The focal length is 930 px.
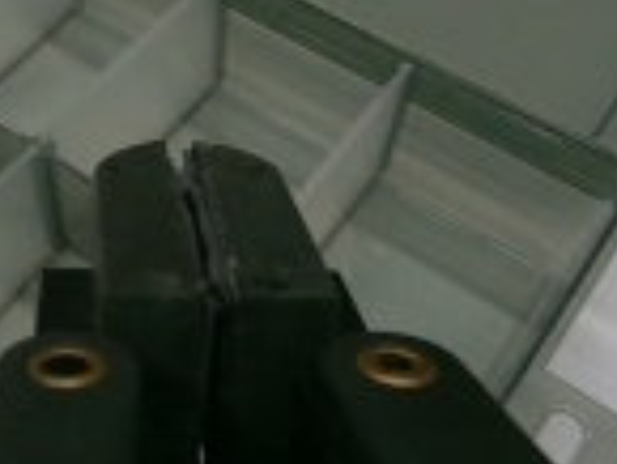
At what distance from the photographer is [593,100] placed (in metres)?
0.24

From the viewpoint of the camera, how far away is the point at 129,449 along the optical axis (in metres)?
0.06

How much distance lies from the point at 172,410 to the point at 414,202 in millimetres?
158

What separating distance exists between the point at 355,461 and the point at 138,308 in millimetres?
21

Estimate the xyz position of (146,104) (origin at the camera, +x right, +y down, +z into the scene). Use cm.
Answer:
(-3.8, -3.0, 21.4)

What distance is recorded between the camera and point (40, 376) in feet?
0.22

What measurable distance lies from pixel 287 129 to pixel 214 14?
36mm

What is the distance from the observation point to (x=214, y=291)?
0.08 m

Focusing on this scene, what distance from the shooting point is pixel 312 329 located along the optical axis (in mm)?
77

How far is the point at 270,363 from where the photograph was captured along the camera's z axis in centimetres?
7.7

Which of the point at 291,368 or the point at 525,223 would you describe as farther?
the point at 525,223

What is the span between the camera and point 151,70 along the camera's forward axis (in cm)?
20.7

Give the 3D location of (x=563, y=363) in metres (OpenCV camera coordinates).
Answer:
(0.052, 0.028, 0.216)

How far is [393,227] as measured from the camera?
227 mm

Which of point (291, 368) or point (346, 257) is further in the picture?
point (346, 257)

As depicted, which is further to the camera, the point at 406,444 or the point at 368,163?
the point at 368,163

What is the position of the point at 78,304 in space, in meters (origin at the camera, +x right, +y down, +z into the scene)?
(-0.021, 0.007, 0.084)

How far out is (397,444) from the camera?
0.213 feet

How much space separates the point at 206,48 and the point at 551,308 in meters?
0.10

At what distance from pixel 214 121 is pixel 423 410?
178mm

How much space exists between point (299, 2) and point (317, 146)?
0.136ft
